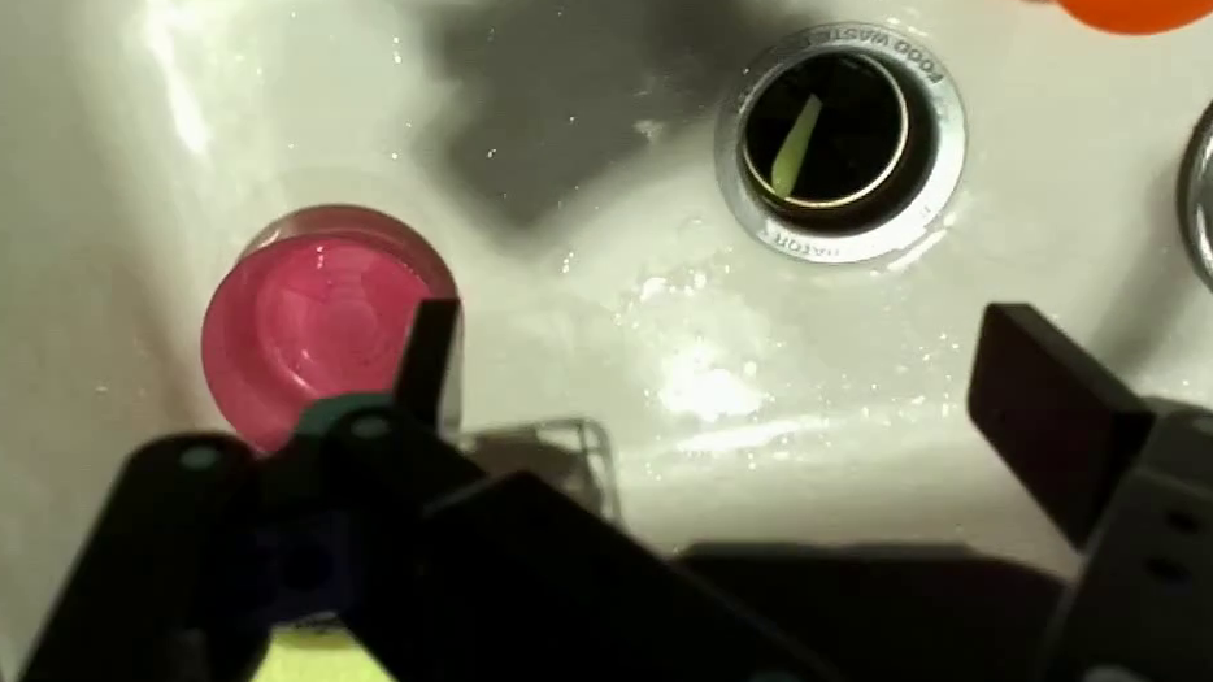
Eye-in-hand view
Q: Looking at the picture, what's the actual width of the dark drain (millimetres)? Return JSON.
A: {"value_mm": 113}
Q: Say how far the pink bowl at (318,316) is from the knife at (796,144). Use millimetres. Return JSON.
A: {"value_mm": 250}
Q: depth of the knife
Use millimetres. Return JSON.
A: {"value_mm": 452}
